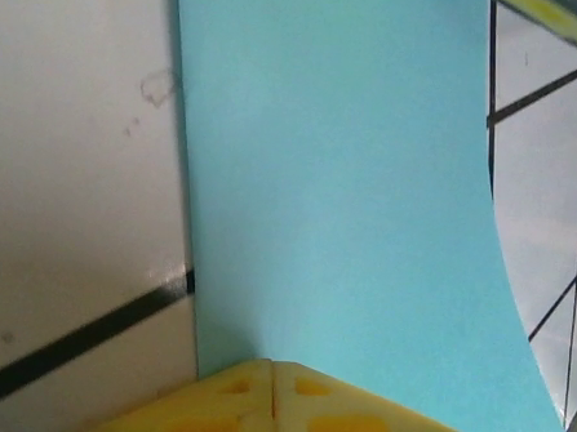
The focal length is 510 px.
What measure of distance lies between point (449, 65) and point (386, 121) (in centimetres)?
3.0

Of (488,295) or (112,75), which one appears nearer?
(112,75)

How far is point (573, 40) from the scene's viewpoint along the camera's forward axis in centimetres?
8.1

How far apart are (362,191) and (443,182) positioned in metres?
0.036

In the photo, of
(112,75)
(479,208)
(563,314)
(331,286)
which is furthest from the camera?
(563,314)

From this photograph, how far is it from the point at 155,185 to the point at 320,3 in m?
0.045

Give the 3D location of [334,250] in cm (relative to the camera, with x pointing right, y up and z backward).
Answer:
(0.9, -0.7, -10.6)

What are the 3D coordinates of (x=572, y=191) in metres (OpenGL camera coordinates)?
(0.121, 0.011, -0.223)

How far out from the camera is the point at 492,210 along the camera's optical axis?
6.36 inches

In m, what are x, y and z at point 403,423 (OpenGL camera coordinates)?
(0.015, -0.028, -0.070)

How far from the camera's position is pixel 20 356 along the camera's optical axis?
62mm

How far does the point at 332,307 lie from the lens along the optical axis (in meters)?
0.109

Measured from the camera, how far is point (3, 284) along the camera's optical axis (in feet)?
0.192

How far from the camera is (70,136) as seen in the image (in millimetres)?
61

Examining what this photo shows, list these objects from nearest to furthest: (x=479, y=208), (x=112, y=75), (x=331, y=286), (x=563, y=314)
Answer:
(x=112, y=75) < (x=331, y=286) < (x=479, y=208) < (x=563, y=314)

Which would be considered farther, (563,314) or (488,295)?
(563,314)

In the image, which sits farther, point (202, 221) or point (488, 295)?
point (488, 295)

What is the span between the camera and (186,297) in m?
0.080

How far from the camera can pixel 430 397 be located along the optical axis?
153mm

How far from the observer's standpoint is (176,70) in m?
0.071

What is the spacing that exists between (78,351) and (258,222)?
0.117ft

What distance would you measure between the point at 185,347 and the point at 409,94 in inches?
2.92

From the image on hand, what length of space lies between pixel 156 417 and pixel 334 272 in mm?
49
